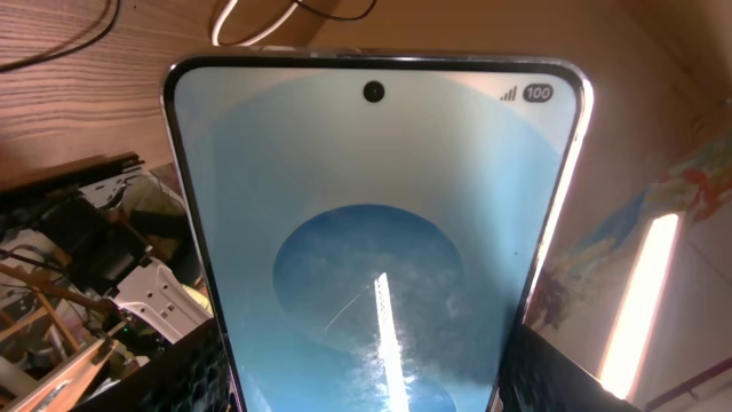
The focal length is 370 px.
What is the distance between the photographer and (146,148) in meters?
0.594

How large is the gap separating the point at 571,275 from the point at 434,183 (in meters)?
2.653

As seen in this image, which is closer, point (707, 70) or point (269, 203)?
point (269, 203)

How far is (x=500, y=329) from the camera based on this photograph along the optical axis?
8.5cm

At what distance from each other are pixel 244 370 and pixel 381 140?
68 mm

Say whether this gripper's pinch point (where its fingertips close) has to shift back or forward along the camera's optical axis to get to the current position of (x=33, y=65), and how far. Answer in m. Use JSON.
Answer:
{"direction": "forward", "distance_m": 0.226}

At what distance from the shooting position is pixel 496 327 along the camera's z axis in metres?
0.085

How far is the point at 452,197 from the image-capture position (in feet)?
0.231

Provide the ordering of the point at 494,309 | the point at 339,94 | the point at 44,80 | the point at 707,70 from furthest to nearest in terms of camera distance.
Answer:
the point at 707,70 → the point at 44,80 → the point at 494,309 → the point at 339,94

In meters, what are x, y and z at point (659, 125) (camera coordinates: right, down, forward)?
(0.621, -0.174, 0.779)

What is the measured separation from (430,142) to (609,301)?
2507 millimetres

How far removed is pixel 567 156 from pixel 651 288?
2.303 m

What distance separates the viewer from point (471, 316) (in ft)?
0.275

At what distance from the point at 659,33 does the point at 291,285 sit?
3.151 ft

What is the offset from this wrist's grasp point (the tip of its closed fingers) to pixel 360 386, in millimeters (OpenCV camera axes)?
(-1, 13, 0)

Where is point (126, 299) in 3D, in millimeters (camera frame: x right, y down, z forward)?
(-279, 107, 427)

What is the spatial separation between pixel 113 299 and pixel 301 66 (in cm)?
47.9

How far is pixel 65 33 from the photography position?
1.057 feet

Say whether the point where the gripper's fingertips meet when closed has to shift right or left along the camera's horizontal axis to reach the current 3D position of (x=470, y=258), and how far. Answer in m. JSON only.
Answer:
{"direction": "right", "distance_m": 0.022}

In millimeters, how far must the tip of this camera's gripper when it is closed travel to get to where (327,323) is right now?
15

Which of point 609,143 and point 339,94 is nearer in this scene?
point 339,94

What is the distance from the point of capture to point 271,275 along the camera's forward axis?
3.13 inches

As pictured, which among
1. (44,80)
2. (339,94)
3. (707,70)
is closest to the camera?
(339,94)

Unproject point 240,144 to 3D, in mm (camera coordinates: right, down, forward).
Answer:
(-23, -11, 67)

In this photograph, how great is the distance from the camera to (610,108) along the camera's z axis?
785 millimetres

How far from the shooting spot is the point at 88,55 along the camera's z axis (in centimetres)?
36.1

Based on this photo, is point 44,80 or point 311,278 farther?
point 44,80
